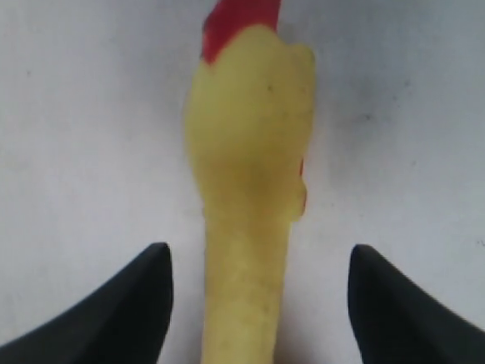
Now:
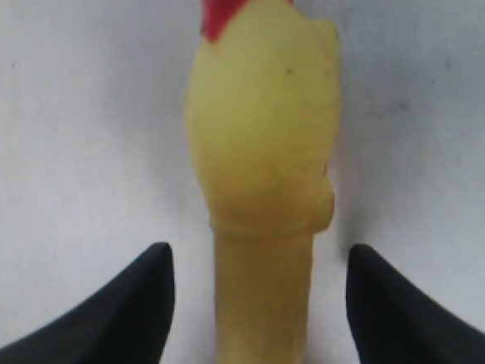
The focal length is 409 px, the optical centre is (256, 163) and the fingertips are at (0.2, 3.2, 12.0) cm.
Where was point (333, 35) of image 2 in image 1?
[309, 58]
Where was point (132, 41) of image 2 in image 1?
[138, 54]
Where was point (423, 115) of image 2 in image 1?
[385, 126]
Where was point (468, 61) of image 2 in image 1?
[425, 82]
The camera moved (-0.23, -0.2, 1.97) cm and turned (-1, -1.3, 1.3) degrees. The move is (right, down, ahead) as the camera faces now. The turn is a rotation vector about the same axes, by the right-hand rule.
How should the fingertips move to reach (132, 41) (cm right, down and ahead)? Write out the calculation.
In image 1: (138, 54)
Lens distortion: small, but there's too little parallax to triangulate reliably
Estimated depth ≈ 14.8 cm
Right of the camera = (x − centre x) × depth / focal length = (132 − 256) × 14.8 / 409 = -4.5 cm
Down from the camera = (y − centre y) × depth / focal length = (41 − 163) × 14.8 / 409 = -4.4 cm
Offset = (right, down, depth) − fingertips = (-4.5, -4.4, 14.8) − (0.2, 3.2, 12.0) = (-4.7, -7.6, 2.8) cm
Is that point where the fingertips would close? no
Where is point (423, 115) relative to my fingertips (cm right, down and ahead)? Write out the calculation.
In image 1: (385, 126)
Lens distortion: small
Without the rotation = (385, 126) rotated by (1, 1.3, -1.3) degrees = (395, 115)
Shift in x = 395 − 423 = -28 px
Pixels from centre = 395 − 256 = 139 px
Depth = (focal length × move right − pixels from centre × move ahead) / shift = (409 × (-0.23) − 139 × 1.97) / (-28) = (-94.07 − 273.83) / (-28) = -367.9 / (-28) = 13.1 cm
Right of the camera = (x − centre x) × depth / focal length = (423 − 256) × 13.1 / 409 = 5.3 cm
Down from the camera = (y − centre y) × depth / focal length = (115 − 163) × 13.1 / 409 = -1.5 cm
Offset = (right, down, depth) − fingertips = (5.3, -1.5, 13.1) − (0.2, 3.2, 12.0) = (5.1, -4.7, 1.1) cm
Is that point where the fingertips would close? no
